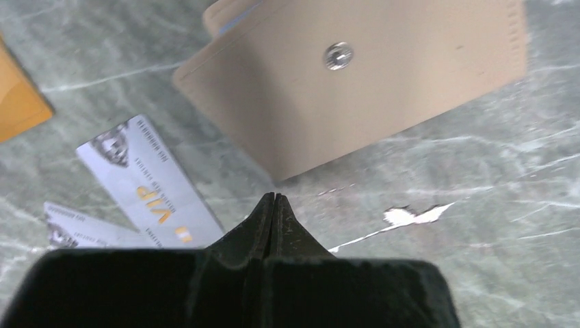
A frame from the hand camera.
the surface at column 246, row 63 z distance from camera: 0.10 m
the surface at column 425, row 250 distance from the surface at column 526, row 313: 0.08 m
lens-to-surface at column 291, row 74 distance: 0.10 m
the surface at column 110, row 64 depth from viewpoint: 0.14 m
